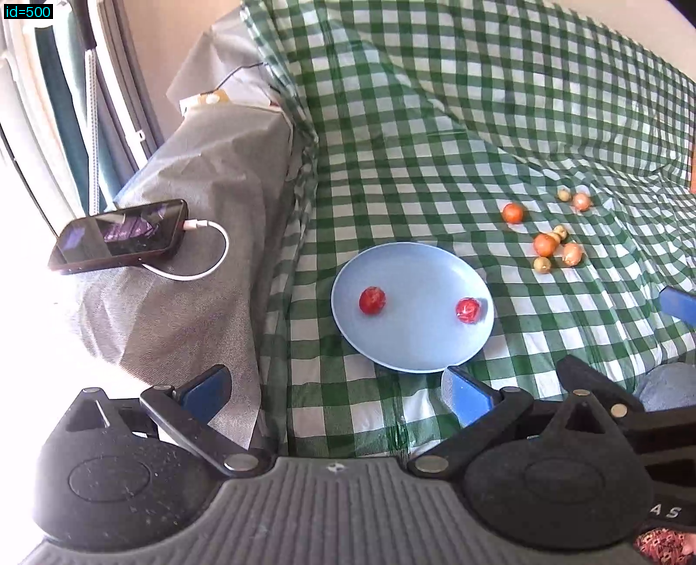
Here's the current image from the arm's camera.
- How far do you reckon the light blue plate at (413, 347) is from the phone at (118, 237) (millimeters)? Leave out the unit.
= 328
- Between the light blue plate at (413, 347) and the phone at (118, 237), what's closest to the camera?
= phone
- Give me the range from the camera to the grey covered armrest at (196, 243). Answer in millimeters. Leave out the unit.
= 270
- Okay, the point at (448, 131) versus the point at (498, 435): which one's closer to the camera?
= point at (498, 435)
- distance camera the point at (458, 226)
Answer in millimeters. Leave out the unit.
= 501
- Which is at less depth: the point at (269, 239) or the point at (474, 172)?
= point at (269, 239)
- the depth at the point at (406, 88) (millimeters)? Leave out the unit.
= 570
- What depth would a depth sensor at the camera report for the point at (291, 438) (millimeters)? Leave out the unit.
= 297
